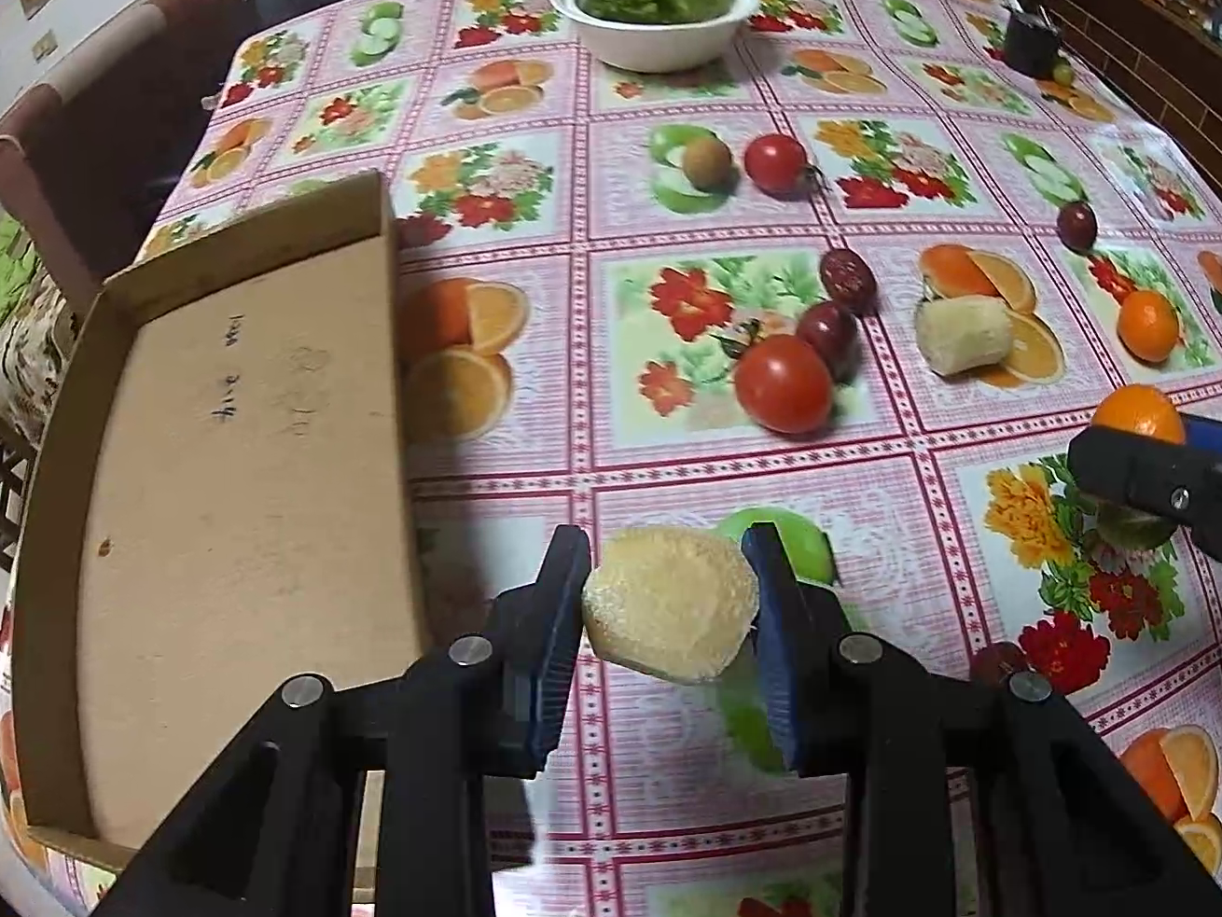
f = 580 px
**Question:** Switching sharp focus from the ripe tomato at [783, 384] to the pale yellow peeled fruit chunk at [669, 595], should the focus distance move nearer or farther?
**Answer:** Nearer

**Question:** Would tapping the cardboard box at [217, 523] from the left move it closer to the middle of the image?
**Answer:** Yes

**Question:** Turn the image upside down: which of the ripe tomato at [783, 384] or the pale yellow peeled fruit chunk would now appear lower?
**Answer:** The ripe tomato

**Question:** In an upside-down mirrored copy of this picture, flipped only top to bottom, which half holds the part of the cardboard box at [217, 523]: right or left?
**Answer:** Left

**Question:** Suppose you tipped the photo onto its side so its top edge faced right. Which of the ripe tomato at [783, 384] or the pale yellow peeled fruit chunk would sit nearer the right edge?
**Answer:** The ripe tomato

